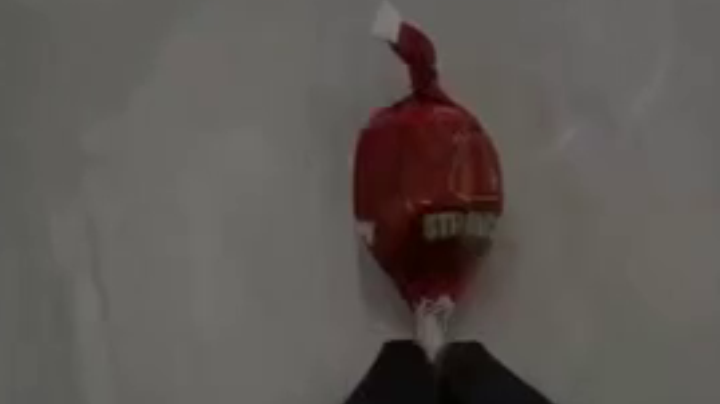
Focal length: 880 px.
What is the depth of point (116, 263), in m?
0.109
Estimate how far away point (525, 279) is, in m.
0.106
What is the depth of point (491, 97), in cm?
11.5
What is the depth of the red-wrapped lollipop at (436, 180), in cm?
10.8
